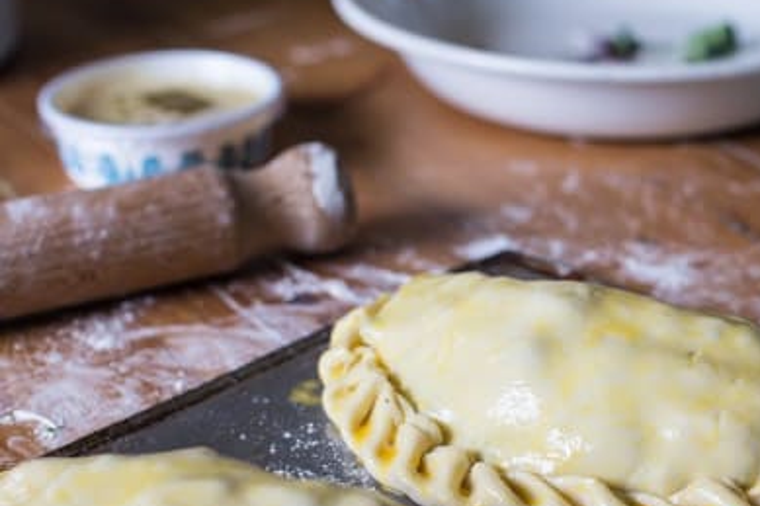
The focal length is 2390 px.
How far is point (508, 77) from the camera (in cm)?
93.8
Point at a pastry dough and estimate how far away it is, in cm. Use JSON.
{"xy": [630, 419], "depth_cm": 73.1}
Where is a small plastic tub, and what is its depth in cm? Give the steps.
Pixel: (161, 114)
Edge pixels: (45, 126), (284, 102)
Span in the image = sqrt((284 - 45)^2 + (126 - 102)^2) = 240 px
Real span ≈ 9.3 cm
Depth = focal length * real span / span in the image = 2390 * 9.3 / 240 = 92.6 cm
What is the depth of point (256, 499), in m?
0.677
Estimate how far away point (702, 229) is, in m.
0.910
